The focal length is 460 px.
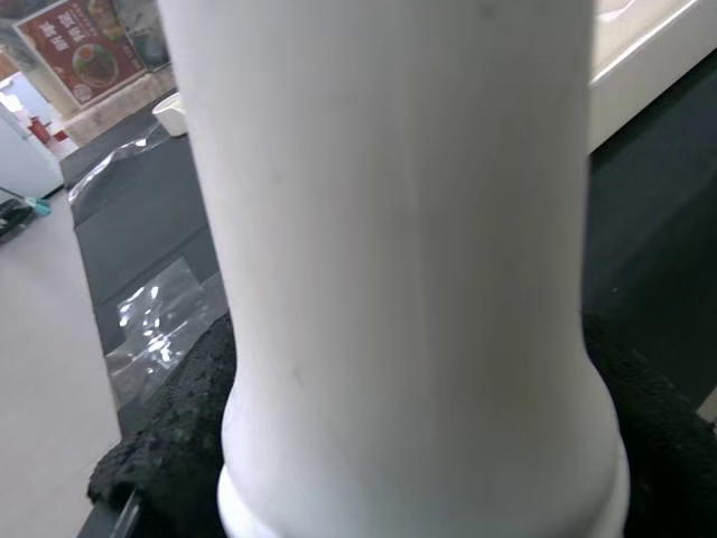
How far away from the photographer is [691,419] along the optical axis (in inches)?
2.49

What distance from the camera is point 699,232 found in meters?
0.208

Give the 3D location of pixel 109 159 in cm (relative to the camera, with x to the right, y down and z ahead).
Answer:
(-37.1, -16.6, 66.3)

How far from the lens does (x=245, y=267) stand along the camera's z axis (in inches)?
2.57

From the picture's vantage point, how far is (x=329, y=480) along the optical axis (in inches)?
2.46

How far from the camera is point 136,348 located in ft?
0.938

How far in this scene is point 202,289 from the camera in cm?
30.5

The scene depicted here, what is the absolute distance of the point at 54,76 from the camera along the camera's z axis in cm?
110.3

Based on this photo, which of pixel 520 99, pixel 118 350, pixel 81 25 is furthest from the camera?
pixel 81 25

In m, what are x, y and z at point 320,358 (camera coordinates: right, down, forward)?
(-0.006, 0.012, 0.062)

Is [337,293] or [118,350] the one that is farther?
[118,350]

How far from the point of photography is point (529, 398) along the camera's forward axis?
6.6cm

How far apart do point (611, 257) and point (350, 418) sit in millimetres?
176

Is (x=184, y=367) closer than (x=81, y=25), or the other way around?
(x=184, y=367)

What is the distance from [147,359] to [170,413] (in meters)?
0.234

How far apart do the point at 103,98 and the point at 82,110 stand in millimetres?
61

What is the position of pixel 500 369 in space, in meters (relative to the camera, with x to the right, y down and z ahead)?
(0.019, 0.014, 0.064)

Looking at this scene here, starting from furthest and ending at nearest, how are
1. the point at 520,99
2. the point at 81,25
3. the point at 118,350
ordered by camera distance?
the point at 81,25
the point at 118,350
the point at 520,99

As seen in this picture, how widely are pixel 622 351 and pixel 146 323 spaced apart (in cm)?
29.5

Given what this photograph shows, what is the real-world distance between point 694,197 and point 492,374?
200 millimetres

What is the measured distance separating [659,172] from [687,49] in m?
0.099

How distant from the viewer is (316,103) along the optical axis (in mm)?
53

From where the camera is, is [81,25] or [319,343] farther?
[81,25]
